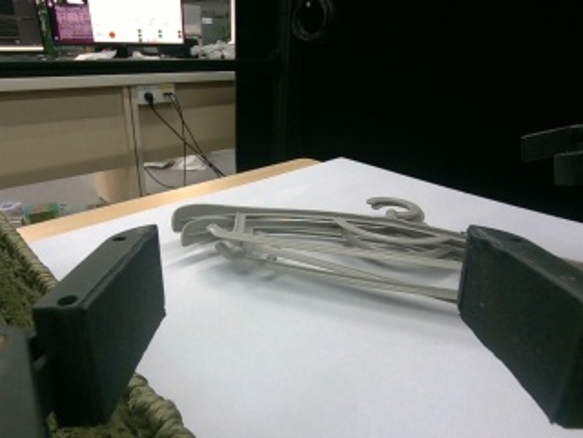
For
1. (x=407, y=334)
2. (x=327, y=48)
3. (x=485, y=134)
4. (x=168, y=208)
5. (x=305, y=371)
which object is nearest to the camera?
(x=305, y=371)

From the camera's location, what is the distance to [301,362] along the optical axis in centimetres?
29.0

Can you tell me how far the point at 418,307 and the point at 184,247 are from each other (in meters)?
0.247

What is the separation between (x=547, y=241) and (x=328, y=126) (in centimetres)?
105.5

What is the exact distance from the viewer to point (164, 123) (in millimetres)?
1774

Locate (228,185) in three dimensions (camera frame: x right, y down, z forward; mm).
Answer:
(-107, -57, 667)

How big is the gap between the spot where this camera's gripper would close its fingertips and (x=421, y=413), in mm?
200

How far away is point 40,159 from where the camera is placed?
149.7cm

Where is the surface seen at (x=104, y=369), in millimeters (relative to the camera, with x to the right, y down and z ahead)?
(-34, 27, 70)

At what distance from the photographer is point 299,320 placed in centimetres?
33.2

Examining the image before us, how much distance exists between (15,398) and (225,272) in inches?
13.54

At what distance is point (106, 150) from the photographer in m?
1.649

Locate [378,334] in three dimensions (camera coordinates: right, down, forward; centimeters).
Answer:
(7.0, 9.3, 32.1)

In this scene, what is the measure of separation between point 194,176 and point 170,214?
1757 mm

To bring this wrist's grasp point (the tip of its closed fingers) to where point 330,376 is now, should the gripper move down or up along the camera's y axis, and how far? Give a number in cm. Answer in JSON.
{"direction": "down", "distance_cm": 10.3}

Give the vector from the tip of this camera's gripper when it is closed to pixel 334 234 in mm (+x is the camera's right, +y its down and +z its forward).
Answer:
(40, 9, 313)

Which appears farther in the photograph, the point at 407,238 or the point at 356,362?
the point at 407,238

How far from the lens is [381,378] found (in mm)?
280

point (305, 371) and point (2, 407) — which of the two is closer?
point (2, 407)

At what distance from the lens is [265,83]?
1551mm

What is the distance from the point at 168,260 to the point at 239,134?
1.246 meters

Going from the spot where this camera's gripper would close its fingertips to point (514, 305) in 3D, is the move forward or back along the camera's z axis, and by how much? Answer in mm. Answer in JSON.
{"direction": "back", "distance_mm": 30}

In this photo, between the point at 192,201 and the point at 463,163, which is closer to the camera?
the point at 192,201

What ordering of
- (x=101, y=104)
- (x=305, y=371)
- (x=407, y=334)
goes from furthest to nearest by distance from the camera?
(x=101, y=104)
(x=407, y=334)
(x=305, y=371)

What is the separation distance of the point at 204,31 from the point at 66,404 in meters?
2.508

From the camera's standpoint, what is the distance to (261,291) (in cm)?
36.7

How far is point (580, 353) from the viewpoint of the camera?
0.067m
